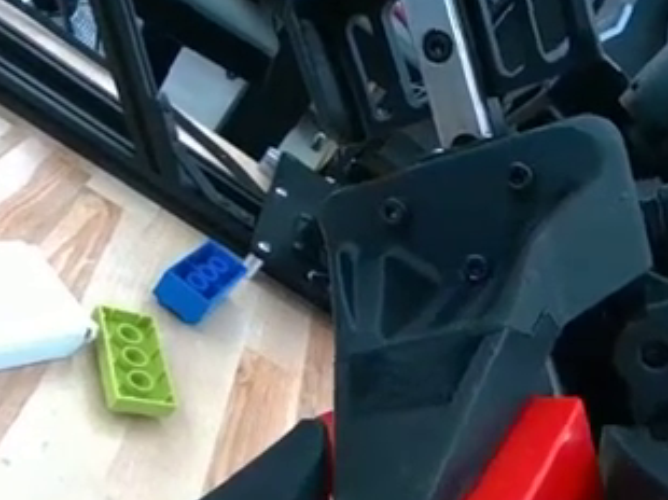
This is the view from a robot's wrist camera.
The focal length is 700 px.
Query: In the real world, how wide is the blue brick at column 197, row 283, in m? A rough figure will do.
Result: 0.03
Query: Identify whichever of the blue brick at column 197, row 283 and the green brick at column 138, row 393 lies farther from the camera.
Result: blue brick
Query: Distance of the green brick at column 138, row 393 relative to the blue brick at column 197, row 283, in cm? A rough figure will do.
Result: 10
